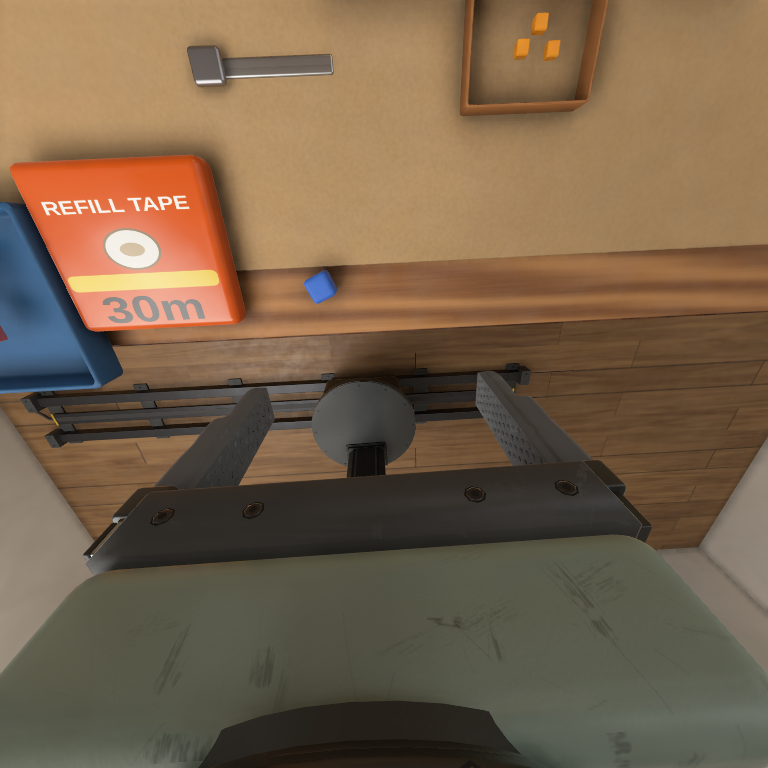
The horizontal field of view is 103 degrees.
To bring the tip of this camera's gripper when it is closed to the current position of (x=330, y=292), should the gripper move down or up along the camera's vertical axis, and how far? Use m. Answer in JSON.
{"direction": "up", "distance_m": 0.132}

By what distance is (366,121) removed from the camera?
0.36 m

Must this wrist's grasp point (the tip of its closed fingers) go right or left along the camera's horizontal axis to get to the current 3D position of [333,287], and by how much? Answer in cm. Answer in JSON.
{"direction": "left", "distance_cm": 6.4}

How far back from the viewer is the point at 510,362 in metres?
1.36

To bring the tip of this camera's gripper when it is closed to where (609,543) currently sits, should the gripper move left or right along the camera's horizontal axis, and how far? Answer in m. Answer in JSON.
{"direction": "right", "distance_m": 0.047}

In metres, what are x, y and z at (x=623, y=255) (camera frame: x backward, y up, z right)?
(-0.441, 0.188, 0.350)

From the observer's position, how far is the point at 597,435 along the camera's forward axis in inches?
61.49

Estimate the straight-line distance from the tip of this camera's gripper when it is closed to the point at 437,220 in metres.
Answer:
0.34

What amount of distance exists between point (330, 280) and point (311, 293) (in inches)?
1.25

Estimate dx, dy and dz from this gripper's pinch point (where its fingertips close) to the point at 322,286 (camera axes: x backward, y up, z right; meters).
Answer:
(-0.248, 0.139, -0.078)

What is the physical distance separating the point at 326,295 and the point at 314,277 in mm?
28

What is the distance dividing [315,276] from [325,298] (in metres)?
0.03

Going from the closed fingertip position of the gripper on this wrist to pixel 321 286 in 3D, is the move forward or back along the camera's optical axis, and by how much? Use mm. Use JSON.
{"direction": "forward", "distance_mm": 248}

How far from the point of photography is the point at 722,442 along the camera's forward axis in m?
1.61

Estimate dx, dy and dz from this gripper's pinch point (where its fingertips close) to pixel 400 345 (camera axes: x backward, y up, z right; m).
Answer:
(-1.145, 0.173, 0.077)

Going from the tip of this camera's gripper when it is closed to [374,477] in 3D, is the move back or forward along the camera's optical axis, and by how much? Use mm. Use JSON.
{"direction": "back", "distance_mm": 88}

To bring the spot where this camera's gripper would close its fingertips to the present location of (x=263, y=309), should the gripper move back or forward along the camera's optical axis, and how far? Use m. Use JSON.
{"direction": "forward", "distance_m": 0.293}

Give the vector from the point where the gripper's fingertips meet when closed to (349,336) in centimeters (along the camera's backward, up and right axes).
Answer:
(-111.9, 20.8, -14.1)

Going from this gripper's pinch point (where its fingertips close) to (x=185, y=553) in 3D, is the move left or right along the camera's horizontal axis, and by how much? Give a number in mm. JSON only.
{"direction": "left", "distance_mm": 34}

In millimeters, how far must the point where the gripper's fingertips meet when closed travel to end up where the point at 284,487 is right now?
93
